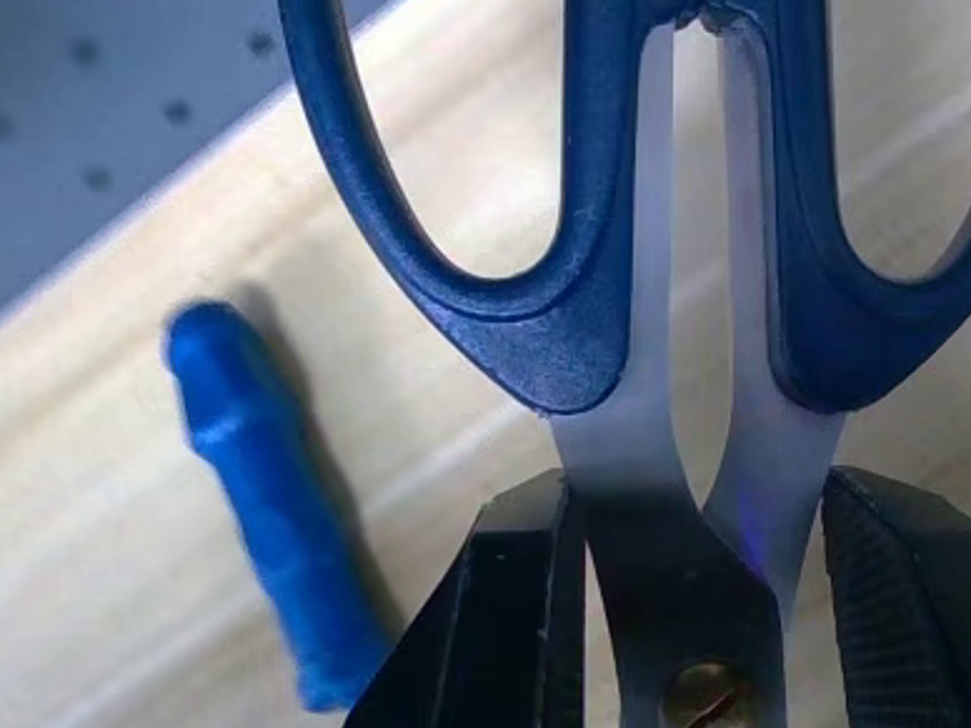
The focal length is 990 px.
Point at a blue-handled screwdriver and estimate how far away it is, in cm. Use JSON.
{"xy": [241, 406], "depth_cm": 19.3}
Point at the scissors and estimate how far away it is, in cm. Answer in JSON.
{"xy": [569, 336], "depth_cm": 8.3}
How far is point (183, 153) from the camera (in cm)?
22.9
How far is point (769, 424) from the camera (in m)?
0.09
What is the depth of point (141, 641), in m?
0.22
